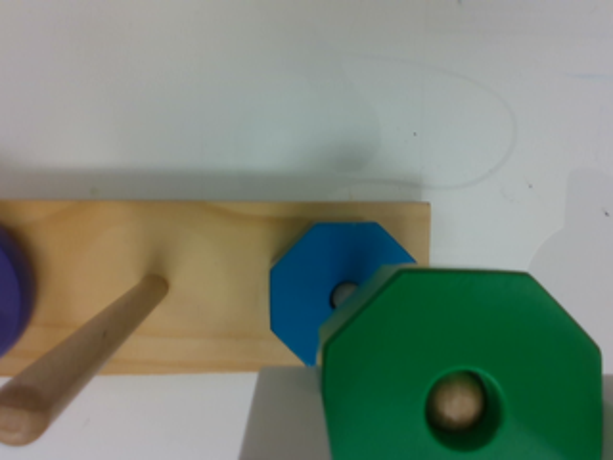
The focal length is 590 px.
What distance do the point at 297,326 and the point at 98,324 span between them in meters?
0.103

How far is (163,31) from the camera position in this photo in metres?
0.296

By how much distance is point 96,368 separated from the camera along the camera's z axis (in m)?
0.163

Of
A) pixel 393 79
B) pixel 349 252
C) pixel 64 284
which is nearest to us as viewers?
pixel 349 252

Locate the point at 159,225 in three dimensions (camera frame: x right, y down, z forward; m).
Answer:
(-0.072, -0.002, 0.286)

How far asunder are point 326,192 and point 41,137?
0.146m

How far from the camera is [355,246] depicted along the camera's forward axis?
26.4 centimetres

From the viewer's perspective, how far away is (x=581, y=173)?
0.317 metres

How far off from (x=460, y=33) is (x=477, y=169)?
0.071 m

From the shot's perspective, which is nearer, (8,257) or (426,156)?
(8,257)

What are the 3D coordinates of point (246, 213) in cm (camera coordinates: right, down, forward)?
(-3.0, -0.8, 28.8)

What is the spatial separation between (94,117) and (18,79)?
0.041m

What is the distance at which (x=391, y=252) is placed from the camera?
0.266 metres

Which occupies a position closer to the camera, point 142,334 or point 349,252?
point 349,252

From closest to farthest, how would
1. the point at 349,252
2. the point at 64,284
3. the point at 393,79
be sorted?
the point at 349,252
the point at 64,284
the point at 393,79

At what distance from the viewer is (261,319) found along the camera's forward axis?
0.960 ft

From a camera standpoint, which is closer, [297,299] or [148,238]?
[297,299]

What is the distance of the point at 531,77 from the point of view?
1.018 feet

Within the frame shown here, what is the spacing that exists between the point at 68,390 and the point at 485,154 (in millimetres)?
242

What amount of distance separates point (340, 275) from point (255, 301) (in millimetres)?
51

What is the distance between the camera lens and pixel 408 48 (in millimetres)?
305

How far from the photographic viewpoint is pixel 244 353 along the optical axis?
294mm

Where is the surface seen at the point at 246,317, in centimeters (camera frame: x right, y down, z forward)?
(-3.1, 4.4, 29.2)
